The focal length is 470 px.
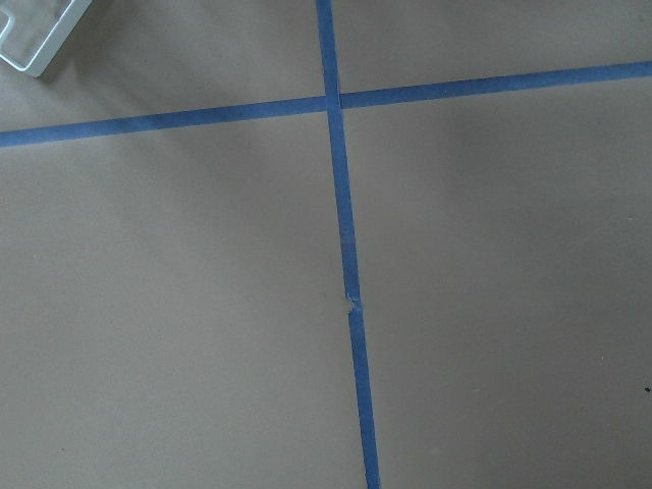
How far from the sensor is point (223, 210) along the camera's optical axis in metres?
0.32

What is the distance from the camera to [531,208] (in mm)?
314

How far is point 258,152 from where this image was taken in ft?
1.02

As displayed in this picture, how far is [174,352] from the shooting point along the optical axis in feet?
1.06

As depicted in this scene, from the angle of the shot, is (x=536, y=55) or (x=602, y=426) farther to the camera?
(x=602, y=426)

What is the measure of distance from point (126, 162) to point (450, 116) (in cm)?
21.5

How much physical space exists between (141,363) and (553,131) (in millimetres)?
316

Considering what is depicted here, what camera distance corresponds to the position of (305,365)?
12.74 inches

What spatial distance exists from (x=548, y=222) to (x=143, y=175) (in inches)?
10.65

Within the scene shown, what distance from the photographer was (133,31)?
1.004 feet

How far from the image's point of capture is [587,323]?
1.049 ft

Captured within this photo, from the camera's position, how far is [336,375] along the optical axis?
1.063 feet

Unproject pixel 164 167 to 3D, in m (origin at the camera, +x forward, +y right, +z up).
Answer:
(0.313, -0.107, 0.053)

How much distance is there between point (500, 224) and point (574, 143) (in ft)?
0.23

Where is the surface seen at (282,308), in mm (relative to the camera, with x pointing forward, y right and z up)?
(321, -30, -41)

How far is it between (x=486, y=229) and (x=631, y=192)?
98mm

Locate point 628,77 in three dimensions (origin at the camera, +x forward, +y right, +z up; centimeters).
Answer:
(30.6, 19.6, 11.0)

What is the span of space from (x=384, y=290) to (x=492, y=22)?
18.7 cm

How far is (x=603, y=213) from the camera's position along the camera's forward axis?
0.31 m
